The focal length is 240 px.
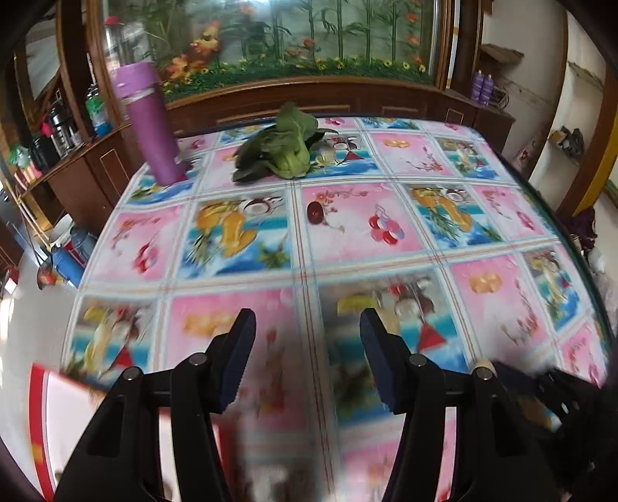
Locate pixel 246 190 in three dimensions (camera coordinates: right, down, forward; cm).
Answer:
(-8.3, -8.8, 31.2)

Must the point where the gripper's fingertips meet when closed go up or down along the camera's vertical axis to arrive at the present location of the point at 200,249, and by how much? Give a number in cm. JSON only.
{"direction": "up", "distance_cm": 4.0}

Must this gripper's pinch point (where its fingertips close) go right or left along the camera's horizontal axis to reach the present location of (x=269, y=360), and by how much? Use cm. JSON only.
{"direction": "left", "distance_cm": 3.0}

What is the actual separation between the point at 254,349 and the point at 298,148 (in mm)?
242

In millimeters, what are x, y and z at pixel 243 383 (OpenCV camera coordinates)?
(-50, 103, 165)

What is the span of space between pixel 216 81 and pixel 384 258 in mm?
1161

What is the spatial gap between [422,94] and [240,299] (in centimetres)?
137.1

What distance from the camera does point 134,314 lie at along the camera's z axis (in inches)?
7.82

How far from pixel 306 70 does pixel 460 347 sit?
1.225 m

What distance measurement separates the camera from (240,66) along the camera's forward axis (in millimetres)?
852

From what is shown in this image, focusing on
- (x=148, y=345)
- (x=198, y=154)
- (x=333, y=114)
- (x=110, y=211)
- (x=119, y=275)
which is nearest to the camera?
(x=148, y=345)

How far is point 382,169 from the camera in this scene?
339 millimetres

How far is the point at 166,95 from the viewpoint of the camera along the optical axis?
2.689 feet

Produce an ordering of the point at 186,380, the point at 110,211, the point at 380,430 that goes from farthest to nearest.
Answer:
1. the point at 110,211
2. the point at 380,430
3. the point at 186,380

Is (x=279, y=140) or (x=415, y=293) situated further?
(x=279, y=140)

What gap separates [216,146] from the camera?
0.405m

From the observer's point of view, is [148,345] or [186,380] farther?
[148,345]

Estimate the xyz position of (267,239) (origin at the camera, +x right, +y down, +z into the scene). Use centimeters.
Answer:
(-4.2, -1.6, 25.6)

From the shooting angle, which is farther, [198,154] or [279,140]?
[198,154]

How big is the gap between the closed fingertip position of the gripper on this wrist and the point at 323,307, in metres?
0.077

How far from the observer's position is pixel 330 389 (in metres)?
0.162

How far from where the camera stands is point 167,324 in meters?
0.194

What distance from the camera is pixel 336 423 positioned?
0.472 feet

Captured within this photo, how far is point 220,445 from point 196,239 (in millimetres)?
218

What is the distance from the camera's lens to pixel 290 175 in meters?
0.314

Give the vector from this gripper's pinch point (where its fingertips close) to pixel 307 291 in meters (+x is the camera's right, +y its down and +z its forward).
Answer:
(0.001, -0.001, 0.085)

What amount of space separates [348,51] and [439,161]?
982 mm
